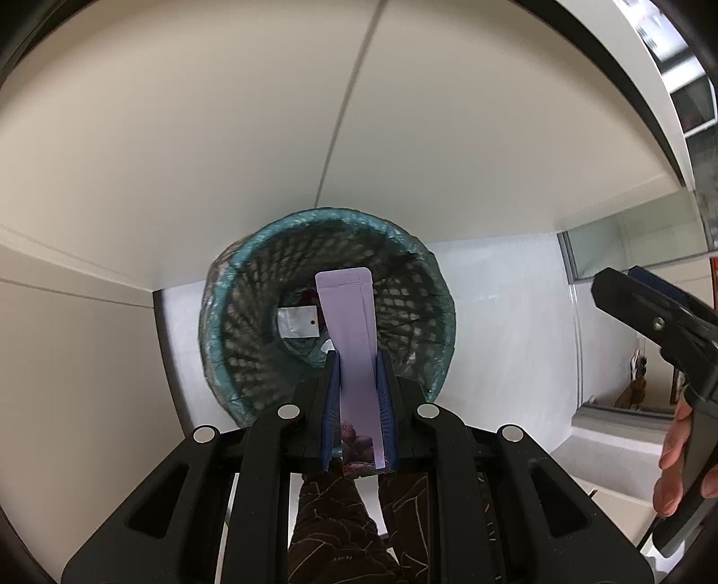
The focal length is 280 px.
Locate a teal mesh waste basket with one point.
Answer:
[251,288]

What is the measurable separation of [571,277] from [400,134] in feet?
4.43

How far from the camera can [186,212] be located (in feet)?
0.90

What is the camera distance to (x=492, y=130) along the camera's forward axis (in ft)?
0.74

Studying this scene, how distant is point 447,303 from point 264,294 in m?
0.26

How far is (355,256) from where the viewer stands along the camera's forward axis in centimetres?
38.2

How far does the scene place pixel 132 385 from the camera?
1.321ft

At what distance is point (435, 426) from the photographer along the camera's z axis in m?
0.07

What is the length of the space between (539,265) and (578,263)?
297 millimetres

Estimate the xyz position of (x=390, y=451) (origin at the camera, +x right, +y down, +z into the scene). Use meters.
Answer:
(0.010, 0.046, 0.072)

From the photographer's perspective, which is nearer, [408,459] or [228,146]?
[408,459]

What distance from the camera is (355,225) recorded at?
1.024ft

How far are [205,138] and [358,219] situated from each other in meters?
0.19

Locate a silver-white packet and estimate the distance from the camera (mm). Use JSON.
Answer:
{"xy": [299, 321], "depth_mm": 506}

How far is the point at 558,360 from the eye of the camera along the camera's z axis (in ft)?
3.36

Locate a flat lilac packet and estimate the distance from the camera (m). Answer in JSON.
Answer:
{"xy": [352, 333], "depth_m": 0.125}

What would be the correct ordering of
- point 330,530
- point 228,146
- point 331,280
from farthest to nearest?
1. point 330,530
2. point 228,146
3. point 331,280

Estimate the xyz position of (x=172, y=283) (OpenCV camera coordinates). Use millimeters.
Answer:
(-446, -28, 564)

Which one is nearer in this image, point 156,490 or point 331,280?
point 156,490

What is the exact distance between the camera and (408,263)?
336mm

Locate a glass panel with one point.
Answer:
(628, 243)
